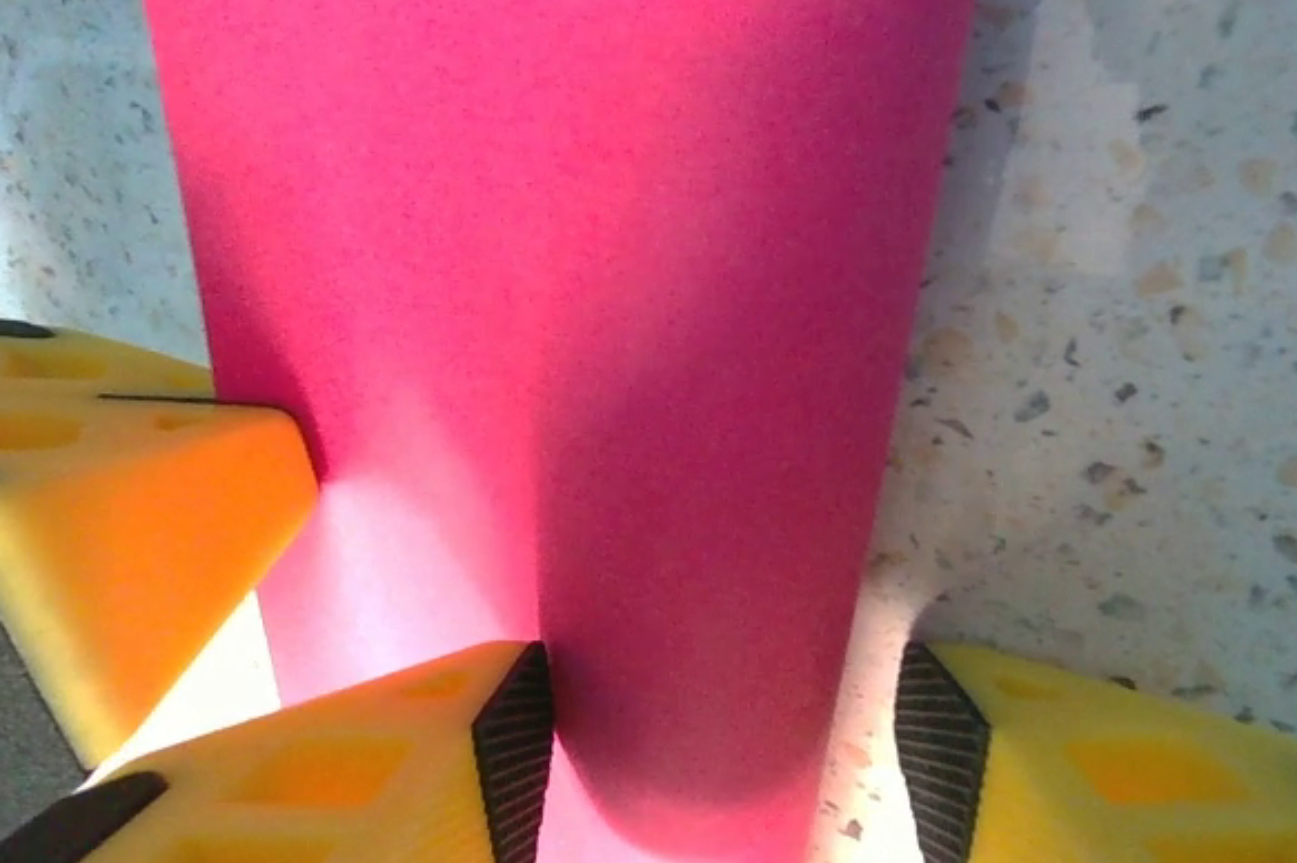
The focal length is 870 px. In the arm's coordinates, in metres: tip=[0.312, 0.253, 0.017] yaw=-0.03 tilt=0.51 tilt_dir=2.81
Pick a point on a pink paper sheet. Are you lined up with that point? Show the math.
Pink paper sheet: at (561, 112)
Going straight down, the gripper lands at: (728, 683)
Error right in the picture ≈ -0.012 m
Error up in the picture ≈ 0.060 m
Picture right, in the arm's axes = (cos(yaw), sin(yaw)) = (cos(-0.03), sin(-0.03)) = (1.000, -0.030)
Picture up, in the arm's axes = (-sin(yaw), cos(yaw)) = (0.030, 1.000)
Move = error right × picture right + error up × picture up = -0.012 × (1.000, -0.030) + 0.060 × (0.030, 1.000) = (-0.010, 0.060) m
Target = tip + move = (0.312, 0.253) + (-0.010, 0.060) = (0.302, 0.313) m
Distance to move = √((-0.010)² + 0.060²) = 0.061 m
Lined up (within 0.02 m)? 0.061 ≥ 0.02, so no
